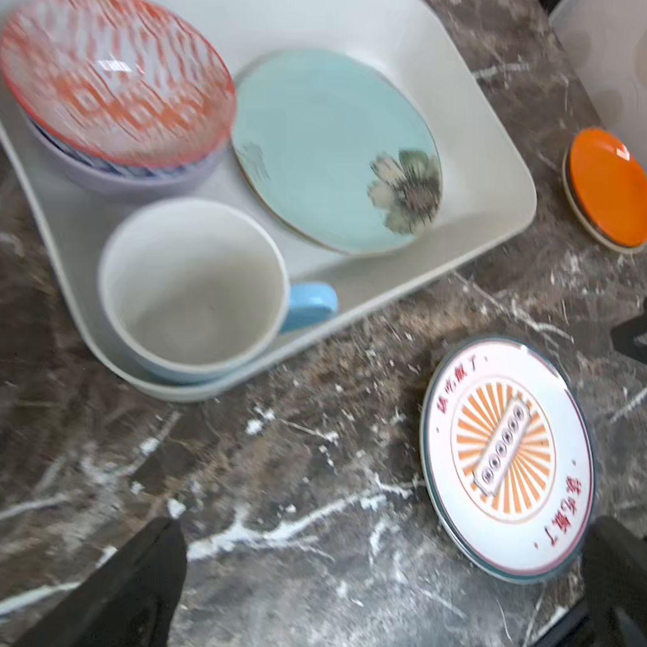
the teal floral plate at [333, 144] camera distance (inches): 15
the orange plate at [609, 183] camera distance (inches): 22
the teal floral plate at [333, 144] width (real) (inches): 8
